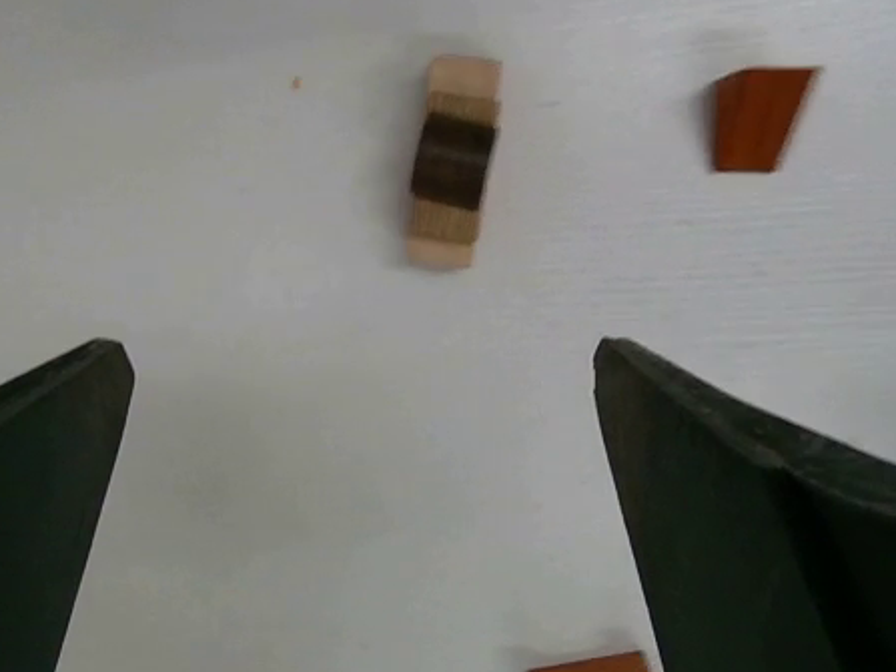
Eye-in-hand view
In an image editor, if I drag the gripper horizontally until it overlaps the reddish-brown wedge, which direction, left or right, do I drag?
Right.

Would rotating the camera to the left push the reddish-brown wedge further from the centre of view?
Yes.

